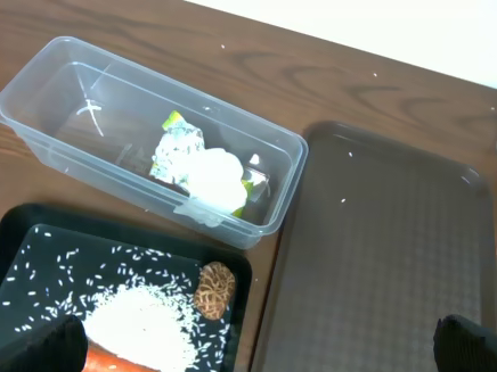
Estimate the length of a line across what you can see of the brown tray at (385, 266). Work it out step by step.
Actual size ≈ 30.3 cm
Edges: (277, 260), (494, 310)
Apparent size = √((494 − 277)² + (310 − 260)²) = 223 px
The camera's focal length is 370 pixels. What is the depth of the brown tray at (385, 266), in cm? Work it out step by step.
Depth = focal length × actual size ÷ apparent size = 370 × 30.3 ÷ 223 = 50.3 cm
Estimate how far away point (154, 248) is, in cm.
43.6
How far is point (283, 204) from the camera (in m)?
0.393
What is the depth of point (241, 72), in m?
0.577
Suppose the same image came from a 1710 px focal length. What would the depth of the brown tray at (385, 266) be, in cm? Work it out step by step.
Depth = focal length × actual size ÷ apparent size = 1710 × 30.3 ÷ 223 = 232.3 cm
